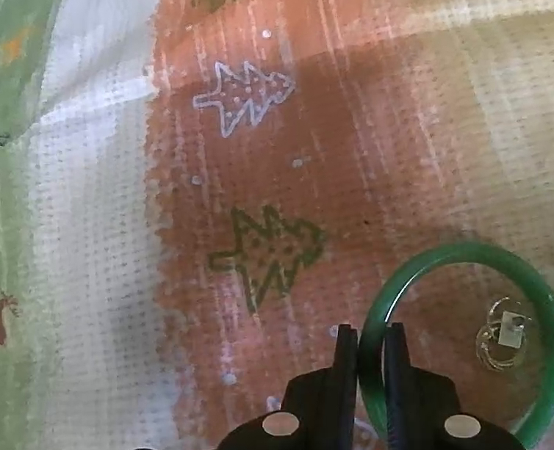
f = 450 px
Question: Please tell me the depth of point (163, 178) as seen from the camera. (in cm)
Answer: 17.3

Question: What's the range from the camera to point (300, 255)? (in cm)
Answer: 15.4

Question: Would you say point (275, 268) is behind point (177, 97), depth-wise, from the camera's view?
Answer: no

